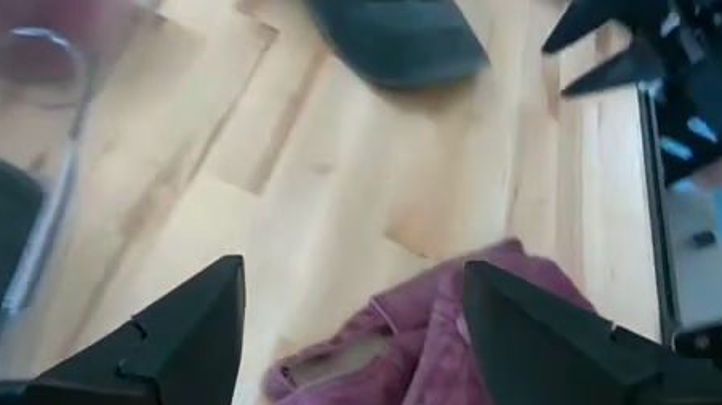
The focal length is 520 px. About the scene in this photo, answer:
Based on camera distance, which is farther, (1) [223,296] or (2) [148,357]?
(1) [223,296]

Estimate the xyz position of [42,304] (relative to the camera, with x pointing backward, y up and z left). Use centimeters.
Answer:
(-25.3, -5.3, 16.5)

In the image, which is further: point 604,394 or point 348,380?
point 348,380

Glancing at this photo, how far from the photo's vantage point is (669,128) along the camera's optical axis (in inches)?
28.75

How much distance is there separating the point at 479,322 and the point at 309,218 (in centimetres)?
24.7

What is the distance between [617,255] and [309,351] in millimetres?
281

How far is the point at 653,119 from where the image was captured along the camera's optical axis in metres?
0.565

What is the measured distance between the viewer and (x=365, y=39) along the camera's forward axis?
42.5 cm

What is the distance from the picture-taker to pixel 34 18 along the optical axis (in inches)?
11.24

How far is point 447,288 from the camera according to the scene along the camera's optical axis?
0.965 ft

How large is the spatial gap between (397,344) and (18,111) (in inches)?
10.47

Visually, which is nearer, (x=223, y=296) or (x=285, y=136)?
(x=223, y=296)

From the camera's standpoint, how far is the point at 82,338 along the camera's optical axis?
25.4cm

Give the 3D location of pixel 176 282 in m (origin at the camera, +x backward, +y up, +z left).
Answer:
(-0.287, -0.045, 0.105)

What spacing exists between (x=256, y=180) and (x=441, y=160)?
0.498 feet

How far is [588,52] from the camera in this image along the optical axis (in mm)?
579

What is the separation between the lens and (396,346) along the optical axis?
0.947 ft
